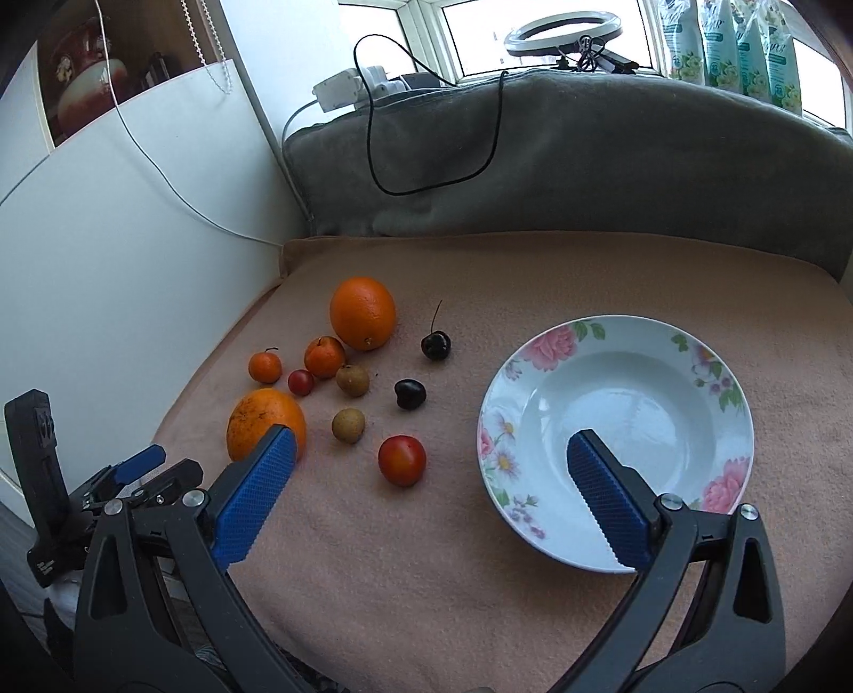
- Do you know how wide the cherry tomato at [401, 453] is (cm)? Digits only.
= 3.0
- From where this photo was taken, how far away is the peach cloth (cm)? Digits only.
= 15.3
